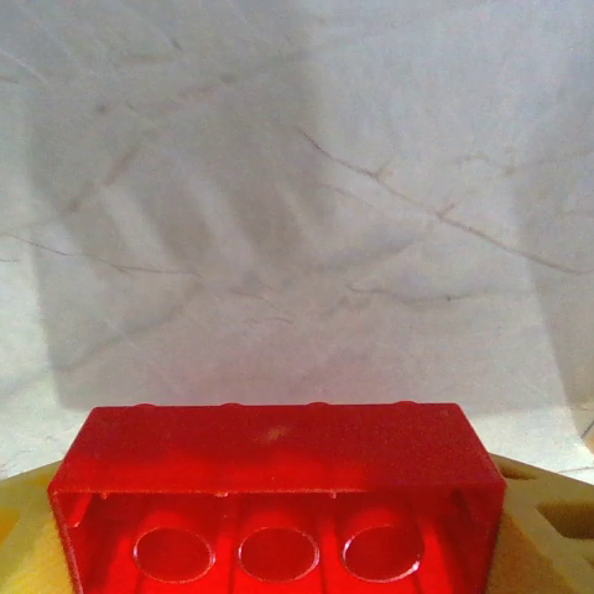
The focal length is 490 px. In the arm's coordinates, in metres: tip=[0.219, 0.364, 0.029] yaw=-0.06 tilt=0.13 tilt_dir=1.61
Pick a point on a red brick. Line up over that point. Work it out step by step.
Red brick: at (276, 452)
Where the gripper would land: (277, 482)
Offset right in the image ~ 0.000 m
Offset up in the image ~ 0.018 m
Image right, in the arm's axes = (cos(yaw), sin(yaw)) = (cos(-0.06), sin(-0.06)) = (0.998, -0.060)
Image up, in the arm's axes = (-sin(yaw), cos(yaw)) = (0.060, 0.998)
Move = offset right * image right + offset up * image up = 0.000 * (0.998, -0.060) + 0.018 * (0.060, 0.998) = (0.001, 0.018) m
Goal = tip + move = (0.219, 0.364) + (0.001, 0.018) = (0.220, 0.382) m
Length of the move = sqrt(0.001**2 + 0.018**2) = 0.018 m
Lined up before the move (within 0.02 m)? 0.018 < 0.02, so yes
